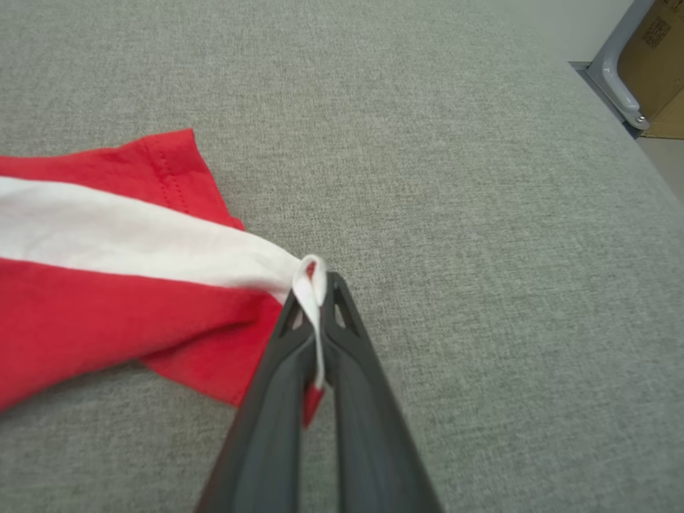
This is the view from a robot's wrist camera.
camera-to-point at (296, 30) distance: 19.3 cm
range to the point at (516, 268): 14.0 cm
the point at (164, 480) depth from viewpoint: 9.1 cm
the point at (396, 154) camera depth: 15.7 cm
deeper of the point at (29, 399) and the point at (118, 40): the point at (118, 40)
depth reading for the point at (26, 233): 10.7 cm
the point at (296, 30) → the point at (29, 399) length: 20.8 cm
